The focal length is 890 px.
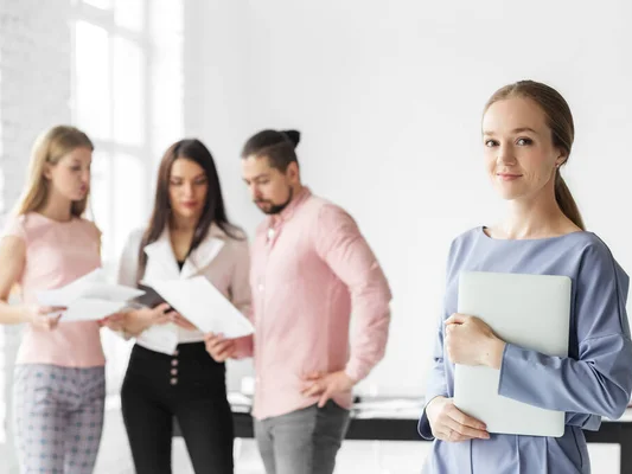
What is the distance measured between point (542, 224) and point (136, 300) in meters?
1.76

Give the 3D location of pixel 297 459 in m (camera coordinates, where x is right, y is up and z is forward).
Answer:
(-0.05, -0.63, 2.55)

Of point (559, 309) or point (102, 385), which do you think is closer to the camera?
point (559, 309)

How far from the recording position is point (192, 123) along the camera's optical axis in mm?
6674

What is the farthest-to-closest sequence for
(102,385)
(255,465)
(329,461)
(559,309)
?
(255,465), (102,385), (329,461), (559,309)

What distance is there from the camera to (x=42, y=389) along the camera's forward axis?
116 inches

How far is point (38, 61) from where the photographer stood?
4425 mm

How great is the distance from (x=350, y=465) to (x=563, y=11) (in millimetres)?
3619

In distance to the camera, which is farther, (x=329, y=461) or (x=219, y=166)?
(x=219, y=166)

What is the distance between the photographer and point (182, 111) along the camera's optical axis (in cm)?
647

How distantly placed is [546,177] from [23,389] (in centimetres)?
208

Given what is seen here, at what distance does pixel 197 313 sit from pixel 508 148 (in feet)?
4.89

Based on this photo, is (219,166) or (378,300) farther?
(219,166)

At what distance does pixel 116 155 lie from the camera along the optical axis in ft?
19.3

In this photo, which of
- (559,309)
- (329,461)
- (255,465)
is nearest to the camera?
(559,309)

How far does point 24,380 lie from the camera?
2992 millimetres

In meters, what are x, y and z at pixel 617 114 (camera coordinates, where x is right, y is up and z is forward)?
(2.17, 0.89, 6.43)

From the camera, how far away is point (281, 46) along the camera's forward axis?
23.0ft

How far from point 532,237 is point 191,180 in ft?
5.20

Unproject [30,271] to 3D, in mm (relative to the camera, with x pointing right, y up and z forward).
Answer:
(-986, -121, 3076)

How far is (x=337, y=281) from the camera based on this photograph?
2.69m

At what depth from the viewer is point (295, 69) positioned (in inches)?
274

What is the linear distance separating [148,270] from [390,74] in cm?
421
